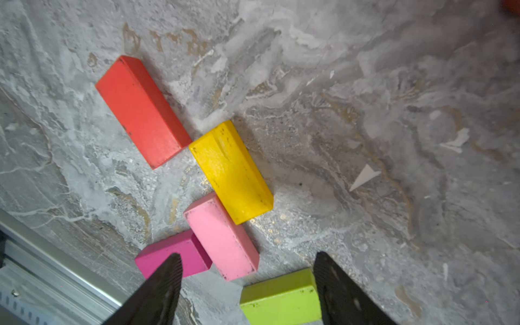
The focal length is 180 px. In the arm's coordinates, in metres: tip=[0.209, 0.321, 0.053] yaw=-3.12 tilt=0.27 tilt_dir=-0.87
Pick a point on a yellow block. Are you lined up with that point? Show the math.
Yellow block: pixel (231, 171)
Going straight down, the gripper lands at: (260, 219)
Offset right in the image ≈ -0.017 m
Offset up in the image ≈ 0.038 m
Image right, in the arm's axes = (cos(yaw), sin(yaw)) = (cos(-3.12), sin(-3.12)) = (-1.000, -0.022)
Image up, in the arm's axes = (-sin(yaw), cos(yaw)) = (0.022, -1.000)
Move = offset right × image right + offset up × image up = -0.017 × (-1.000, -0.022) + 0.038 × (0.022, -1.000) = (0.018, -0.038) m
New position = tip + move = (0.209, 0.321) + (0.018, -0.038) = (0.227, 0.283) m
Length of the move = √(0.018² + (-0.038)²) = 0.042 m
Lined up (within 0.02 m)? 0.042 ≥ 0.02, so no
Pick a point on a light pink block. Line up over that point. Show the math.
Light pink block: pixel (222, 236)
Going straight down, the gripper lands at: (260, 219)
Offset right in the image ≈ -0.025 m
Offset up in the image ≈ -0.006 m
Image right, in the arm's axes = (cos(yaw), sin(yaw)) = (cos(-3.12), sin(-3.12)) = (-1.000, -0.022)
Image up, in the arm's axes = (-sin(yaw), cos(yaw)) = (0.022, -1.000)
Move = offset right × image right + offset up × image up = -0.025 × (-1.000, -0.022) + (-0.006) × (0.022, -1.000) = (0.025, 0.007) m
New position = tip + move = (0.209, 0.321) + (0.025, 0.007) = (0.234, 0.328) m
Length of the move = √(0.025² + 0.007²) = 0.026 m
Already lined up (within 0.02 m)? 0.026 ≥ 0.02, so no
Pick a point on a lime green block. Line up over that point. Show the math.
Lime green block: pixel (281, 298)
Going straight down, the gripper lands at: (260, 219)
Offset right in the image ≈ 0.018 m
Offset up in the image ≈ -0.050 m
Image right, in the arm's axes = (cos(yaw), sin(yaw)) = (cos(-3.12), sin(-3.12)) = (-1.000, -0.022)
Image up, in the arm's axes = (-sin(yaw), cos(yaw)) = (0.022, -1.000)
Move = offset right × image right + offset up × image up = 0.018 × (-1.000, -0.022) + (-0.050) × (0.022, -1.000) = (-0.019, 0.050) m
New position = tip + move = (0.209, 0.321) + (-0.019, 0.050) = (0.190, 0.371) m
Length of the move = √((-0.019)² + 0.050²) = 0.053 m
Already lined up (within 0.02 m)? 0.053 ≥ 0.02, so no
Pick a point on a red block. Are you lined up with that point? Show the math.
Red block: pixel (142, 112)
Going straight down, the gripper lands at: (260, 219)
Offset right in the image ≈ -0.073 m
Offset up in the image ≈ 0.072 m
Image right, in the arm's axes = (cos(yaw), sin(yaw)) = (cos(-3.12), sin(-3.12)) = (-1.000, -0.022)
Image up, in the arm's axes = (-sin(yaw), cos(yaw)) = (0.022, -1.000)
Move = offset right × image right + offset up × image up = -0.073 × (-1.000, -0.022) + 0.072 × (0.022, -1.000) = (0.075, -0.070) m
New position = tip + move = (0.209, 0.321) + (0.075, -0.070) = (0.284, 0.251) m
Length of the move = √(0.075² + (-0.070)²) = 0.103 m
Lined up (within 0.02 m)? 0.103 ≥ 0.02, so no
